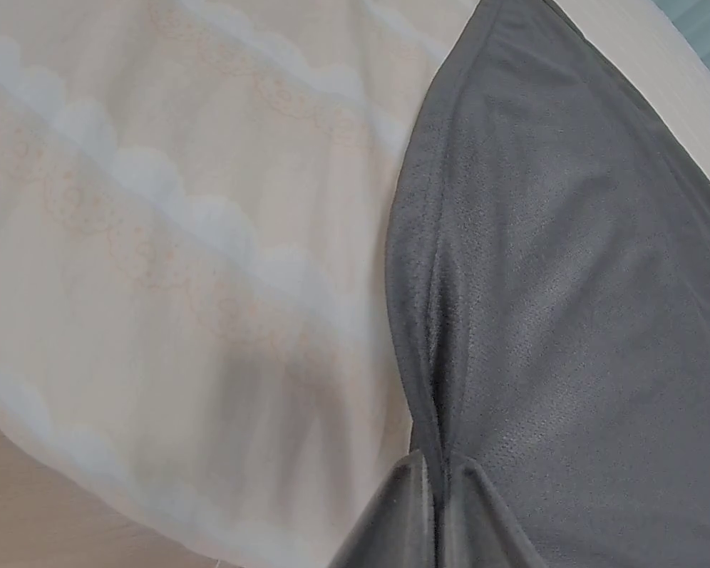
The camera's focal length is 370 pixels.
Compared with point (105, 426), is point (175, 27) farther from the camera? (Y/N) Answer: Y
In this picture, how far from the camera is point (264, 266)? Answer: 0.114 metres
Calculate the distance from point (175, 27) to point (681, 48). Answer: 1.073 metres
